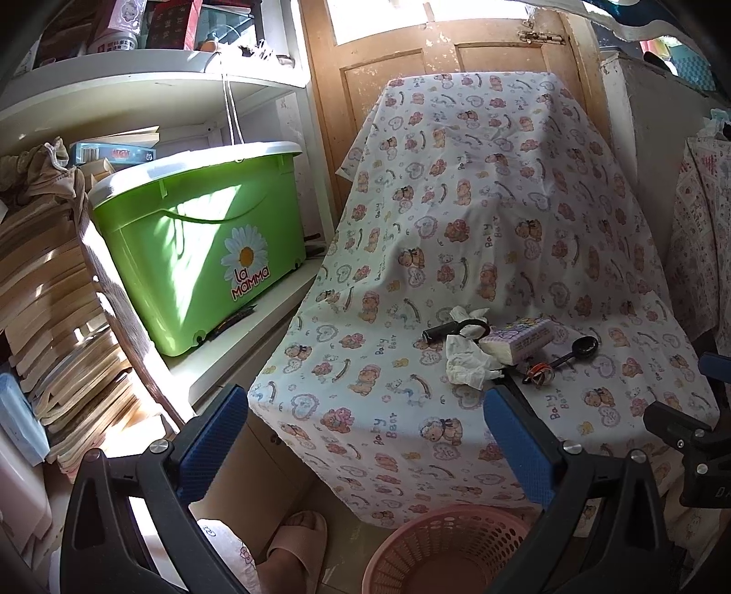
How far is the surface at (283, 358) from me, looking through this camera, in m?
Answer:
Maybe 0.355 m.
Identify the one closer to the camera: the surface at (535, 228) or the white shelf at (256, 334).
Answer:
Going with the surface at (535, 228).
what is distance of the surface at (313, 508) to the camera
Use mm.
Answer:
Roughly 513 mm.
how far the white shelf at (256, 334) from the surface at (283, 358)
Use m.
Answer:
It comes to 0.090 m.
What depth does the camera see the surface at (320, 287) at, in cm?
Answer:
About 48.4 cm.
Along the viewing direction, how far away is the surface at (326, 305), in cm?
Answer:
The depth is 41.0 cm.
